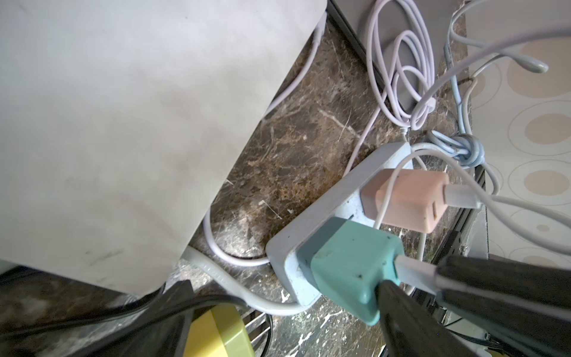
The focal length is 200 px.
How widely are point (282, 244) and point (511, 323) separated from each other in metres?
0.099

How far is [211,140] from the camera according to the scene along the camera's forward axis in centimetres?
10.5

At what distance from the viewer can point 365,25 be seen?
0.178 metres

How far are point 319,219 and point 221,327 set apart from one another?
3.29 inches

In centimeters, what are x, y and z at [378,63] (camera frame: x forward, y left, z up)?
(18.8, -9.1, 10.1)

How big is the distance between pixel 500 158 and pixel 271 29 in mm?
608

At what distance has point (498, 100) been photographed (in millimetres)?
417

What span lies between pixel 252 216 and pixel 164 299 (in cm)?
6.9

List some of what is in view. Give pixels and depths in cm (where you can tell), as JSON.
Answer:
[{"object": "white cable plug", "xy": [414, 271]}, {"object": "teal laptop charger", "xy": [351, 268], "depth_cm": 9.8}, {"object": "pink charger", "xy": [404, 201], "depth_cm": 13.5}, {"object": "pale blue power strip", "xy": [308, 228], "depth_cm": 13.5}]

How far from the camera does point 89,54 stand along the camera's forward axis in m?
0.078

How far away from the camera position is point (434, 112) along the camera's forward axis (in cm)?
30.0

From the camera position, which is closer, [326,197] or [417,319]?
[417,319]

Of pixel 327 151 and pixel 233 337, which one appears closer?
pixel 233 337

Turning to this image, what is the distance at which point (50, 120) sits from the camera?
0.073 m

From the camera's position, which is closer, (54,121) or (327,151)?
(54,121)

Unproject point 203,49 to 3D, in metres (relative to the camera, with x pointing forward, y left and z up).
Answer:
(0.101, 0.040, 0.061)

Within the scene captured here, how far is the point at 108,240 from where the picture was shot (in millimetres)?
83

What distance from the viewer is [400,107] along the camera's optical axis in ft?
0.667
